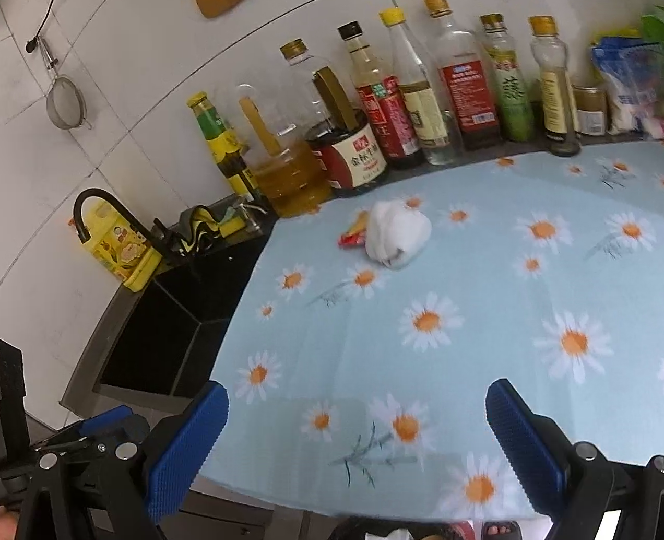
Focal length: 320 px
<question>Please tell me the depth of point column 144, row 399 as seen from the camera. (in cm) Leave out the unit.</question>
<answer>40.0</answer>
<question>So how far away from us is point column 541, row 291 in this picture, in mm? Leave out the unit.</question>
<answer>238</answer>
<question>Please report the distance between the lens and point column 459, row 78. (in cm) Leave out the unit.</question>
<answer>36.6</answer>
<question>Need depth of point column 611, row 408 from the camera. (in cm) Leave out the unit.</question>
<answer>14.4</answer>
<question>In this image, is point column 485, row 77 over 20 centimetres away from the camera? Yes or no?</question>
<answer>Yes.</answer>
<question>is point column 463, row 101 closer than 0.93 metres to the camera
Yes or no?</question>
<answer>Yes.</answer>
